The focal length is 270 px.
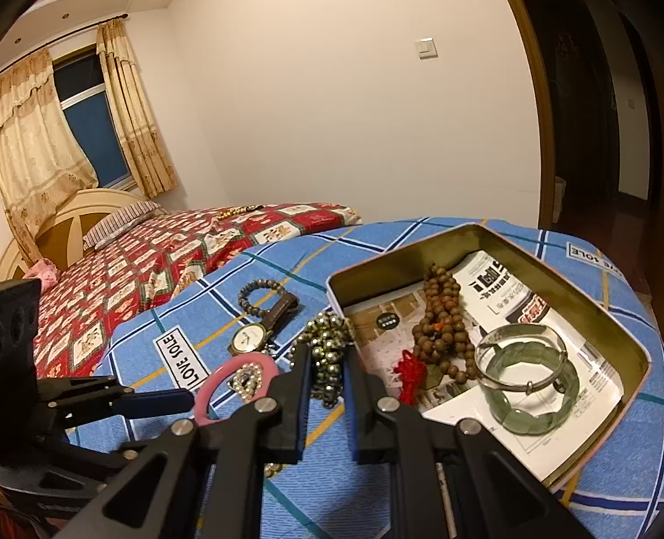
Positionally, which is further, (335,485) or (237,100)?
(237,100)

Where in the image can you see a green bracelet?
(533, 403)

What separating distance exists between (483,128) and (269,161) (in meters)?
1.36

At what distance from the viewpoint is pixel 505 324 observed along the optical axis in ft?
0.56

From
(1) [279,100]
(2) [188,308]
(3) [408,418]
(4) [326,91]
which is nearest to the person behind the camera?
(3) [408,418]

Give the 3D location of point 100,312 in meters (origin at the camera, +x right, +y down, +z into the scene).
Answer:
(-0.443, 0.075, 0.372)

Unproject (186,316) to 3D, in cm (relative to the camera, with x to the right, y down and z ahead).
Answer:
(-16.8, 5.2, 27.6)

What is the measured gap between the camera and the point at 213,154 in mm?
2042

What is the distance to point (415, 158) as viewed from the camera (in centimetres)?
117.1

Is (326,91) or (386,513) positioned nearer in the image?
(386,513)

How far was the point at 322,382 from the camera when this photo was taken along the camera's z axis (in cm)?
10.5

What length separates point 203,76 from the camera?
5.113ft

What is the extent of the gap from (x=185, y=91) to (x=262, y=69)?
0.98m

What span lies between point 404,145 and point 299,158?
69.0 centimetres

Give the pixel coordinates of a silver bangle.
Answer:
(520, 359)

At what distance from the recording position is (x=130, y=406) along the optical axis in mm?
124

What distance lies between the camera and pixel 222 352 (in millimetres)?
229

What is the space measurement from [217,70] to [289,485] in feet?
7.33

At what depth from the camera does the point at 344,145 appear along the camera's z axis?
1.35 meters
